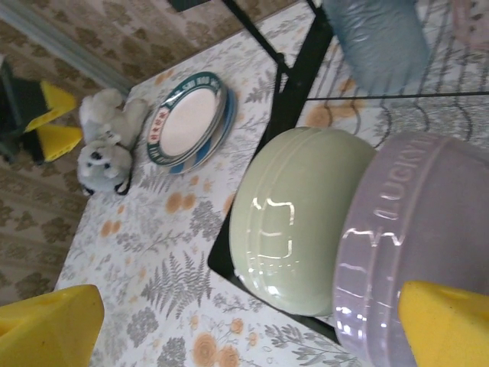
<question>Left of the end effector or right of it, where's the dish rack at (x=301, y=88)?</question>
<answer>Right.</answer>
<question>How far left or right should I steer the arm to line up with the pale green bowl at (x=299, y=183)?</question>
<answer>Right: 3.4 cm.</answer>
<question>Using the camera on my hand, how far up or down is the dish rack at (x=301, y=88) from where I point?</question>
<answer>Up: 2.0 cm.</answer>
